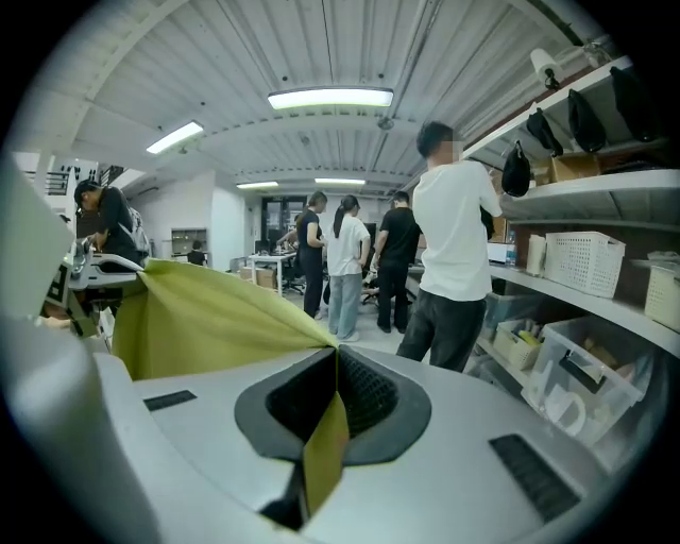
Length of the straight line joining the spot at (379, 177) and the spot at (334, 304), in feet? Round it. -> 11
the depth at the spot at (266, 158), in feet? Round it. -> 10
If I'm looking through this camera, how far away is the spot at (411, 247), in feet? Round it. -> 5
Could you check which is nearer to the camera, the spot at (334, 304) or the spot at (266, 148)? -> spot at (334, 304)
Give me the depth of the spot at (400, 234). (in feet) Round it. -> 5
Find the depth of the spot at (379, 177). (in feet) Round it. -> 12
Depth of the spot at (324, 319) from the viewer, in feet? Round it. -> 7
